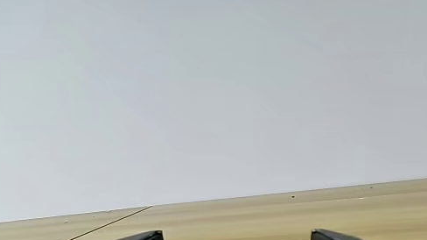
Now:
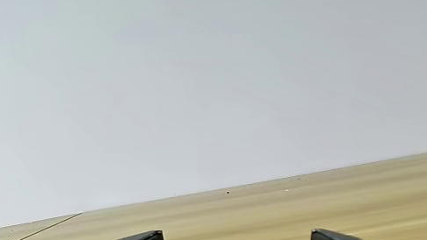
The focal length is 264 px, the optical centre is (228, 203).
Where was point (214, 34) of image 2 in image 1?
[300, 40]
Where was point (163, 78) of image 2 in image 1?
[244, 83]
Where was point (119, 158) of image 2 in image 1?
[195, 158]
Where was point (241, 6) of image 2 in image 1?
[329, 12]
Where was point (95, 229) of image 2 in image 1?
[175, 224]
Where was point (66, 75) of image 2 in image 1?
[157, 81]
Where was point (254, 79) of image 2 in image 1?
[336, 84]
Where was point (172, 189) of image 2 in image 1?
[242, 191]
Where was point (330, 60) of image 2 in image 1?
[421, 65]
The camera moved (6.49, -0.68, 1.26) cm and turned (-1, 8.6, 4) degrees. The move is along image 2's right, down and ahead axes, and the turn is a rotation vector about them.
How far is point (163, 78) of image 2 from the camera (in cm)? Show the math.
Same point in image 1: (244, 83)
Lens distortion: small
Without the rotation = (244, 83) rotated by (1, -8.6, -4) degrees = (196, 77)
Disparity in x = 196 − 163 = 33 px
Pixels from centre = 196 − 228 = -32 px
Depth = (focal length × move right − pixels from centre × move ahead) ÷ disparity = (264 × 6.49 − (-32) × 1.26) ÷ 33 = (1713.36 − (-40.32)) ÷ 33 = 1753.68 ÷ 33 = 53.1 cm
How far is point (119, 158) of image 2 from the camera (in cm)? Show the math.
Same point in image 1: (195, 158)
Lens distortion: small
Without the rotation = (195, 158) rotated by (1, -8.6, -4) degrees = (150, 156)
Disparity in x = 150 − 119 = 31 px
Pixels from centre = 150 − 228 = -78 px
Depth = (focal length × move right − pixels from centre × move ahead) ÷ disparity = (264 × 6.49 − (-78) × 1.26) ÷ 31 = (1713.36 − (-98.28)) ÷ 31 = 1811.64 ÷ 31 = 58.4 cm
